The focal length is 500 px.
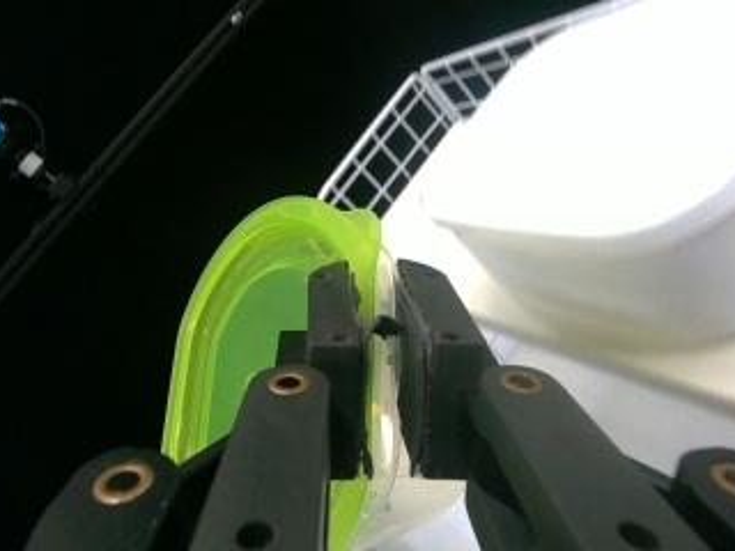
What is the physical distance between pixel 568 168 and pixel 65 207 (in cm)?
106.9

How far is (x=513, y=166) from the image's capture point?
0.636ft

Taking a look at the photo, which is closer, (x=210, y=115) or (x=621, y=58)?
(x=621, y=58)

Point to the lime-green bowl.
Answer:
(246, 334)

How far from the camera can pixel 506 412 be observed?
65 millimetres

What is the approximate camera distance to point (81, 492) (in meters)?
0.05

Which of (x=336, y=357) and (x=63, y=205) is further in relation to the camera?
(x=63, y=205)

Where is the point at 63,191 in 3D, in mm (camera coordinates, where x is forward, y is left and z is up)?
(971, 622, 171)

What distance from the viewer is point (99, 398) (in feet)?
3.55

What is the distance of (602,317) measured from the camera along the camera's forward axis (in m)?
0.19

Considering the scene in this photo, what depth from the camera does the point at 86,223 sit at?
1.01m

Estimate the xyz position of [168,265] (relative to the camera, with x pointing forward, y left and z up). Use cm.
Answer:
(110.7, 45.4, 2.3)

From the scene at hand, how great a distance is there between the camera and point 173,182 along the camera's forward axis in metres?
1.08

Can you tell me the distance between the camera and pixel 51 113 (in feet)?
3.18

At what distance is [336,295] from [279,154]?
115.1cm

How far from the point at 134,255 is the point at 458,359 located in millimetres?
1123

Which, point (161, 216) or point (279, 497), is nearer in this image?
point (279, 497)
